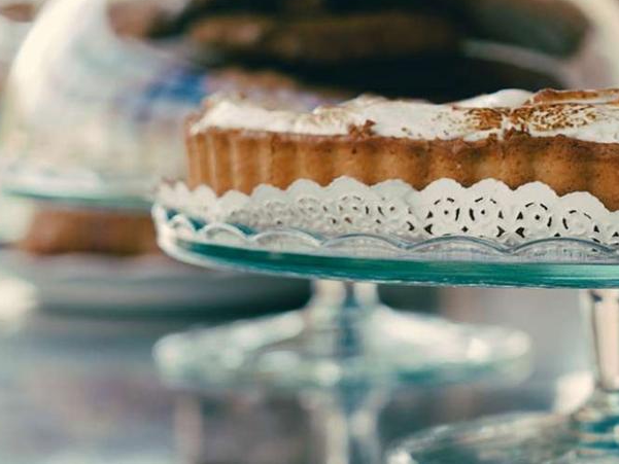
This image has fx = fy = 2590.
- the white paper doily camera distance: 82.3 cm
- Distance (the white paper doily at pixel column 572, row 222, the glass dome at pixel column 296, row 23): 31.2 cm
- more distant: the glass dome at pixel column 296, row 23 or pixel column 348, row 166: the glass dome at pixel column 296, row 23
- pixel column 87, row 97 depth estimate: 118.2 cm
